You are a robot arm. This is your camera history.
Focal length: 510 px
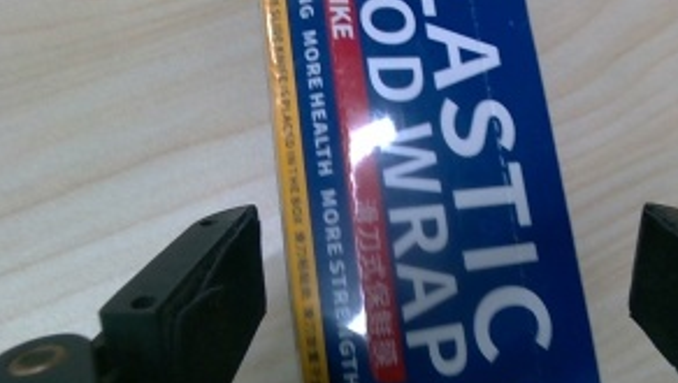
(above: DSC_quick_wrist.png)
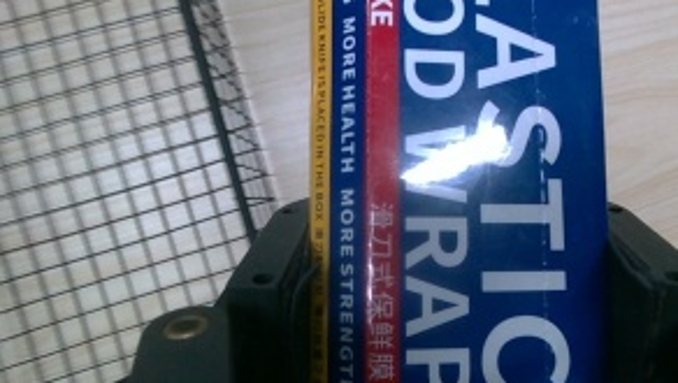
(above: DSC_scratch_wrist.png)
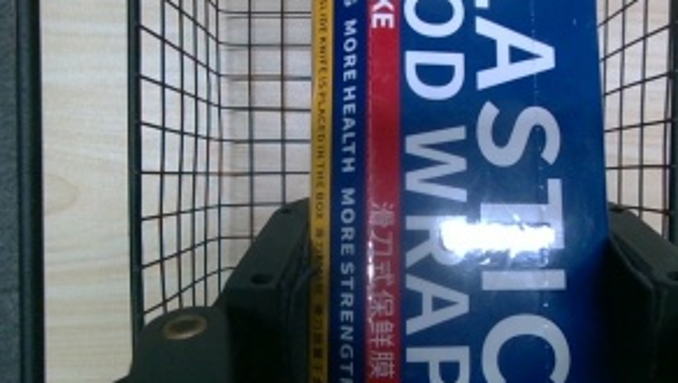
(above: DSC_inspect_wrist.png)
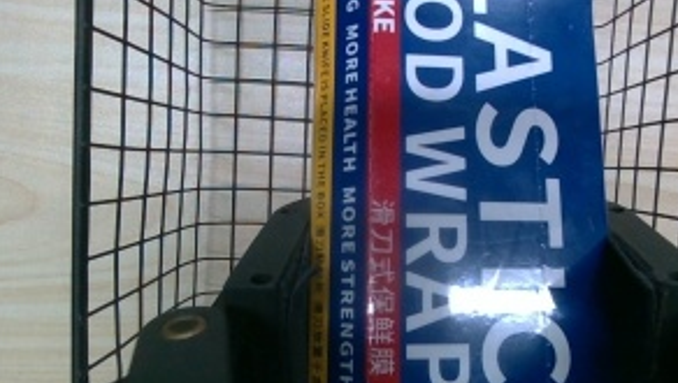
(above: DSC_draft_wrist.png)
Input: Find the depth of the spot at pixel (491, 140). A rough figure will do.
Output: 8 cm
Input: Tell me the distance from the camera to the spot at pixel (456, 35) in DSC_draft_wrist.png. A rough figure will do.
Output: 8 cm
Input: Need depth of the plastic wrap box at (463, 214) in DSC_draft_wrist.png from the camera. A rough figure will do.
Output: 8 cm
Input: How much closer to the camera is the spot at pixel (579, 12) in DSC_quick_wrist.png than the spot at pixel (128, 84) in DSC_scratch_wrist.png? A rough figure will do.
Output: 10 cm
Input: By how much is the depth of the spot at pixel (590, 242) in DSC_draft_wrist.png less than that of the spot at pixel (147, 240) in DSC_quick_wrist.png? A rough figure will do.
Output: 5 cm
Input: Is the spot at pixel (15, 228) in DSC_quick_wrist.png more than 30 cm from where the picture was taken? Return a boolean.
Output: False
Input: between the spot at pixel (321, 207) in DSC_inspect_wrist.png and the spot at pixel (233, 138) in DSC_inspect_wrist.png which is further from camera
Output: The spot at pixel (233, 138) in DSC_inspect_wrist.png
